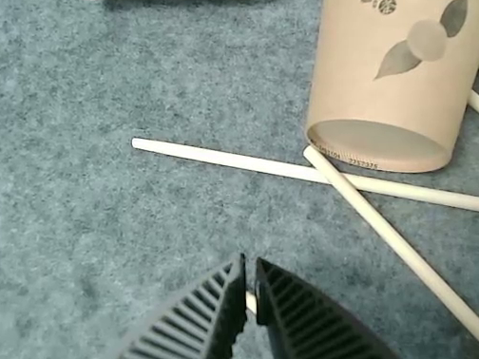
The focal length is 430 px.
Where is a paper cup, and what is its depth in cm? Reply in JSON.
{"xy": [405, 74], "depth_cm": 12.8}
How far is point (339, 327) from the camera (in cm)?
9.4
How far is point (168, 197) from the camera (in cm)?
17.5
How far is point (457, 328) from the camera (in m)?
0.150
